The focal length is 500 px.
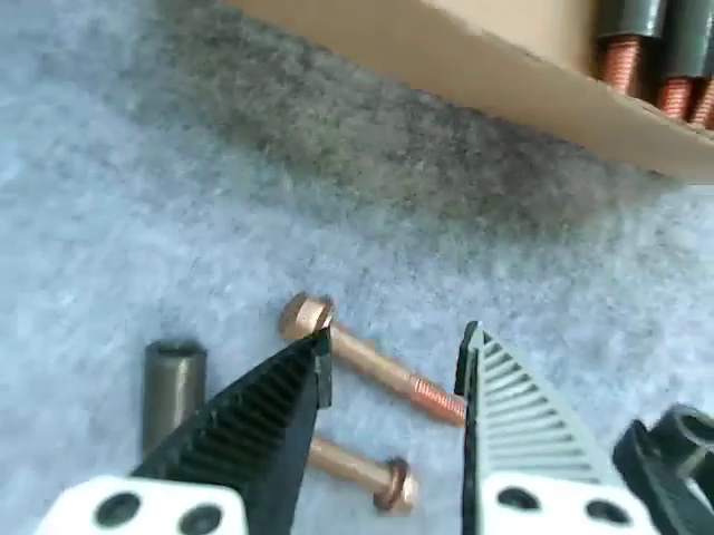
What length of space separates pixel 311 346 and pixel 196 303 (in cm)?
4.7

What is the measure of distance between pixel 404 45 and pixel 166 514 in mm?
98

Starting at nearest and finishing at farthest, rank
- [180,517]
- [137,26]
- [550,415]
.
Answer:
[180,517] < [550,415] < [137,26]

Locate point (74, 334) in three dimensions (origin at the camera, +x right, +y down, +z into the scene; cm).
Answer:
(-8.1, 1.9, 14.5)

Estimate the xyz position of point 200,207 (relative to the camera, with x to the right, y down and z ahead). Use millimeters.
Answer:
(-44, -17, 143)

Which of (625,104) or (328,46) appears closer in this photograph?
(625,104)

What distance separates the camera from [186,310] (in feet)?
0.488

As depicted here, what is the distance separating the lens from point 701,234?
0.175m

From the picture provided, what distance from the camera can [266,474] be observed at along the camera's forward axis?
83 mm

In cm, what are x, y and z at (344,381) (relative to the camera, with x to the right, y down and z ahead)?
(-0.4, 3.7, 16.4)

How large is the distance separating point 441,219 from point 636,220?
0.069 m

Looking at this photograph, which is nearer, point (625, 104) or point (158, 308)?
point (625, 104)

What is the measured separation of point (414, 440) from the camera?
0.570ft

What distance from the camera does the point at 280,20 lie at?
0.128 meters

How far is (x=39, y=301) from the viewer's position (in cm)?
14.1

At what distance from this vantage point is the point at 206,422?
0.302 ft

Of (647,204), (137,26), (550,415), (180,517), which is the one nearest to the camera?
(180,517)

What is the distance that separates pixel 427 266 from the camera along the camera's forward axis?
0.524ft

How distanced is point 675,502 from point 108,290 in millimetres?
157

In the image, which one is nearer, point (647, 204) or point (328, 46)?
point (328, 46)

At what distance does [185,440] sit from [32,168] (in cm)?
9.0

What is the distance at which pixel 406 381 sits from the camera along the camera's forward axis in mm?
160

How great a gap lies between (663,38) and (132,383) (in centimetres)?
18.6
